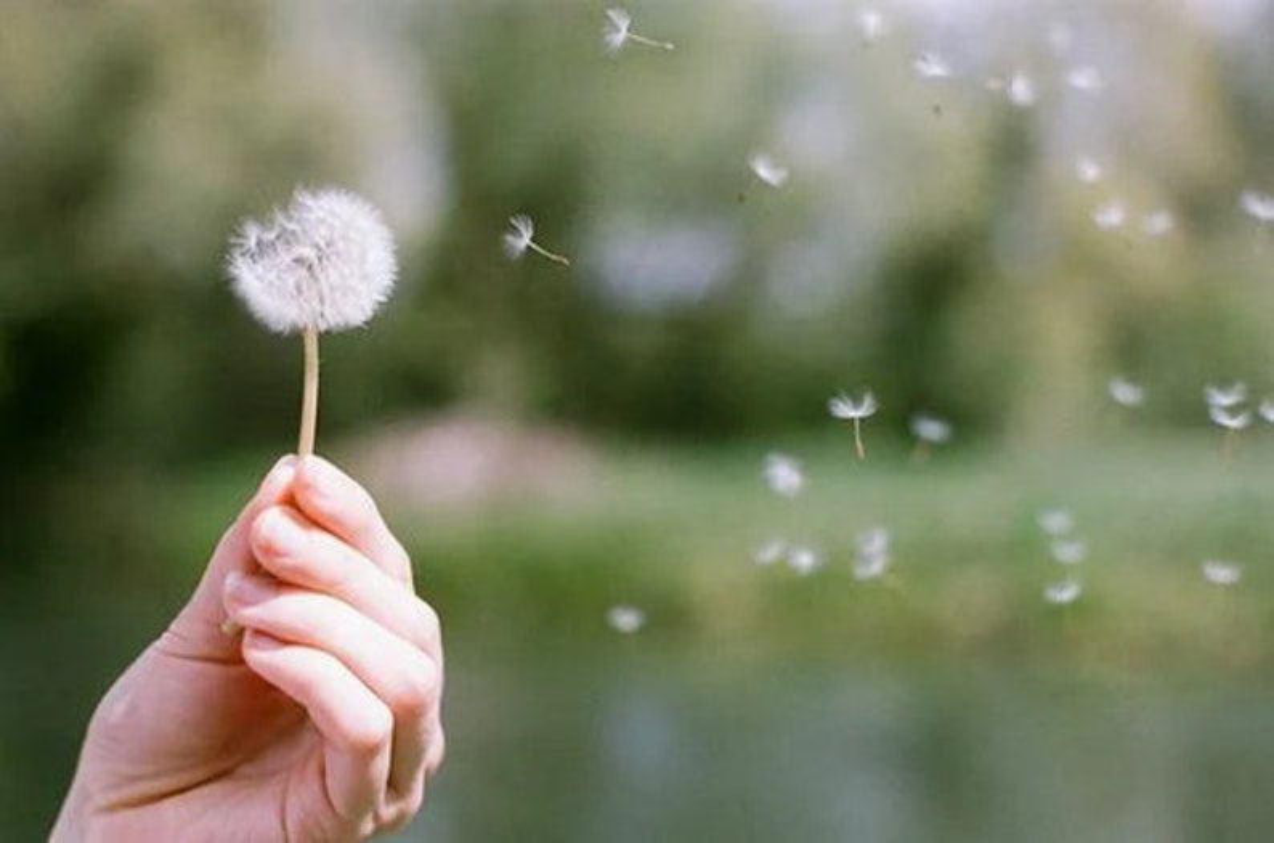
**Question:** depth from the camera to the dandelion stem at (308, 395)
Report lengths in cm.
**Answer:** about 70.8 cm

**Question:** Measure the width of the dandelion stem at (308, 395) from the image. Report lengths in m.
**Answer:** about 0.004 m

